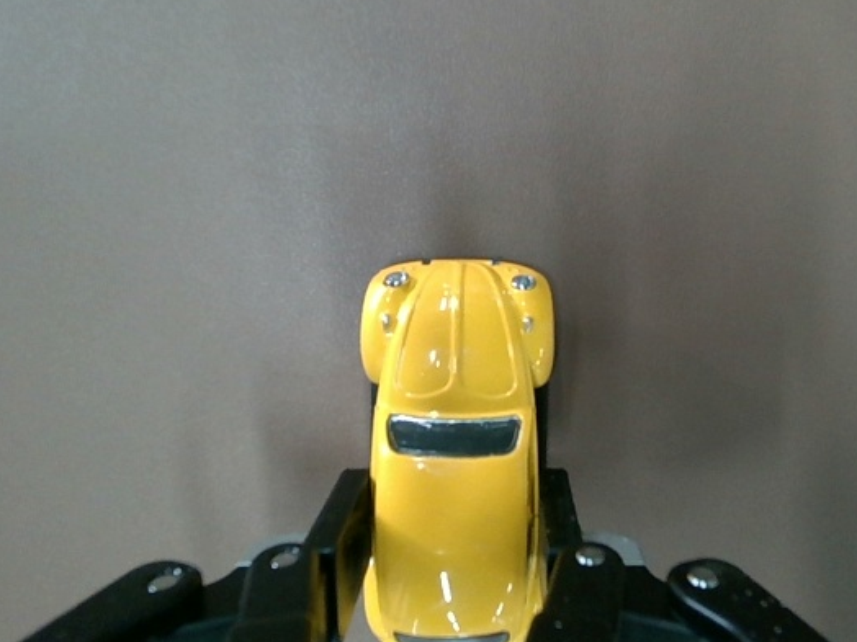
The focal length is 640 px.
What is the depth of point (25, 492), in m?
0.17
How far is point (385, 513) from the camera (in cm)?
13.9
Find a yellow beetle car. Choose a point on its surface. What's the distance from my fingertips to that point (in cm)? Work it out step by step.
Where the fingertips would meet: at (452, 503), depth ≈ 16.4 cm
Yellow beetle car: at (457, 330), depth ≈ 14.3 cm
Ahead = object depth - fingertip depth = 14.3 - 16.4 = -2.1 cm
Right of the fingertips ≈ 0.2 cm
Down from the fingertips ≈ -4.7 cm
Distance = √(ahead² + right² + down²) = √((-2.1)² + 0.2² + (-4.7)²) = 5.2 cm
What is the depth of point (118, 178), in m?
0.17
